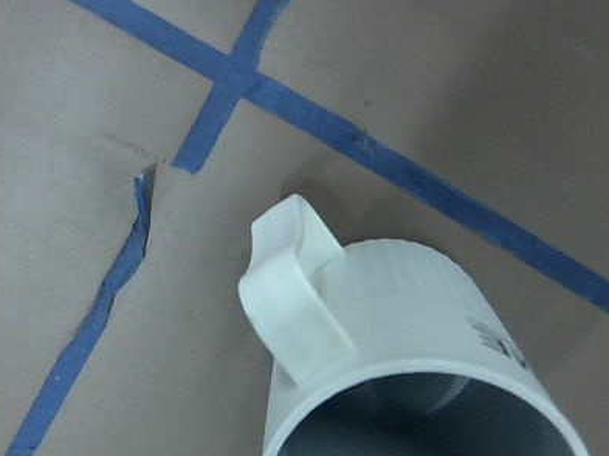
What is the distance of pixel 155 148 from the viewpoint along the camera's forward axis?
228 millimetres

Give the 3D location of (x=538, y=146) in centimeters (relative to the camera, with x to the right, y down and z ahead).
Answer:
(7.2, -2.5, 22.7)

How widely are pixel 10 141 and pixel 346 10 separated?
115 millimetres

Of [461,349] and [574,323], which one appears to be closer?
[461,349]

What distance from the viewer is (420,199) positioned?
0.23 m

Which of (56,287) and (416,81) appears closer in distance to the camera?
(416,81)

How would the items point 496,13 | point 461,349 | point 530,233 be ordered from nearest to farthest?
point 461,349 → point 496,13 → point 530,233

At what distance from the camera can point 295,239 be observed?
8.05 inches

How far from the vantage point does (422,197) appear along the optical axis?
232 mm

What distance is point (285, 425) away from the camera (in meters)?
0.16

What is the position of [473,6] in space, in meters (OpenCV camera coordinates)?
(0.050, -0.065, 0.214)

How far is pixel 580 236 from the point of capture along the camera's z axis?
0.776ft

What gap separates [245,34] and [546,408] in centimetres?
13.4

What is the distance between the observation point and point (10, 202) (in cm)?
23.4

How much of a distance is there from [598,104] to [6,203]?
0.627 feet

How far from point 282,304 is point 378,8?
9.9cm

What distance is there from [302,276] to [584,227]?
0.371 ft

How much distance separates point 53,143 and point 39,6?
4.2 centimetres

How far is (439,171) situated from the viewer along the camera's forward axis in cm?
23.0

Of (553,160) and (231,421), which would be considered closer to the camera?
(553,160)

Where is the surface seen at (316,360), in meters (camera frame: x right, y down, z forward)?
(0.003, 0.031, 0.169)

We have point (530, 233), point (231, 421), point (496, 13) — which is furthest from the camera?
point (231, 421)

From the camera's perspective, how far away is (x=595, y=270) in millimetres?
240
